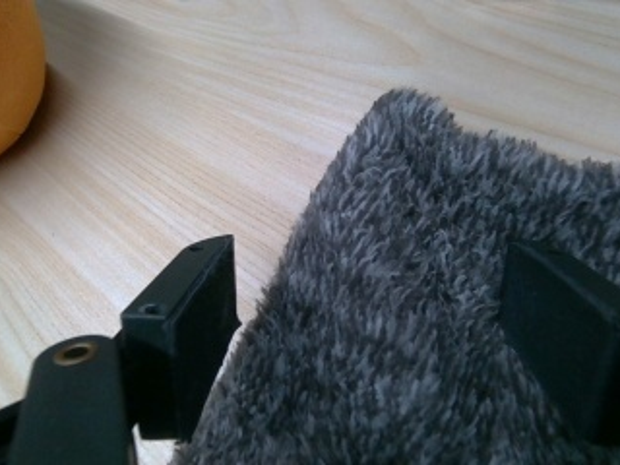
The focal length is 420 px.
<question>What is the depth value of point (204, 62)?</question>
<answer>18.5 centimetres</answer>
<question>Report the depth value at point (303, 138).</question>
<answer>15.0 centimetres</answer>
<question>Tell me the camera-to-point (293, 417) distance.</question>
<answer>8.2 centimetres</answer>
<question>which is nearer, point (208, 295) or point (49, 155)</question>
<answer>point (208, 295)</answer>
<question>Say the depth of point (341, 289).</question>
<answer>9.2 centimetres</answer>
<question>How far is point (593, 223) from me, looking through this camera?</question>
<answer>8.1 centimetres</answer>
